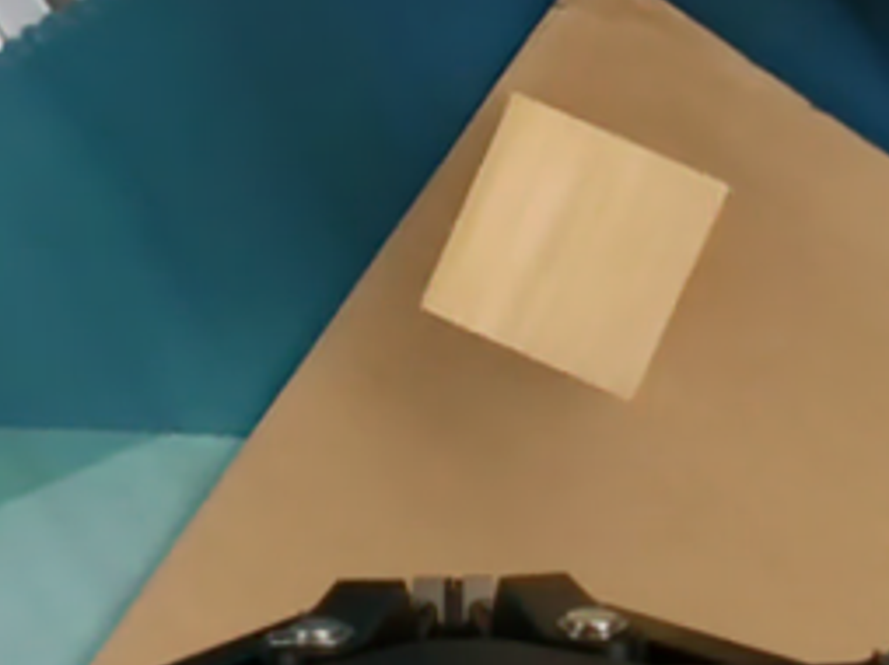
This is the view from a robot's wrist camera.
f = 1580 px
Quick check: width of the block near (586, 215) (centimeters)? Something like 5.9 cm.
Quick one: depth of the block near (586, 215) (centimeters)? The block near (586, 215) sits about 39.8 cm away.
